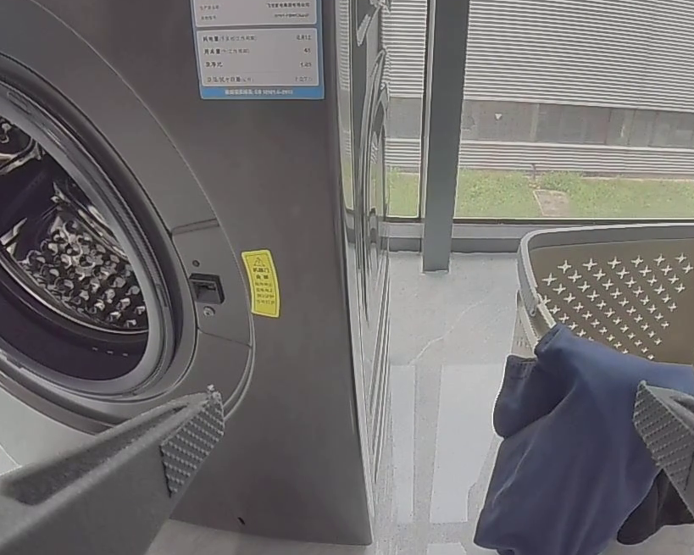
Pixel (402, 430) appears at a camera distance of 734mm.
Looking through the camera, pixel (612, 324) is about 638mm away.
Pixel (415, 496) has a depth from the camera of 641mm.
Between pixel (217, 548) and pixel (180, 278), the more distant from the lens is pixel (217, 548).
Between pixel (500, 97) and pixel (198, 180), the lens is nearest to pixel (198, 180).
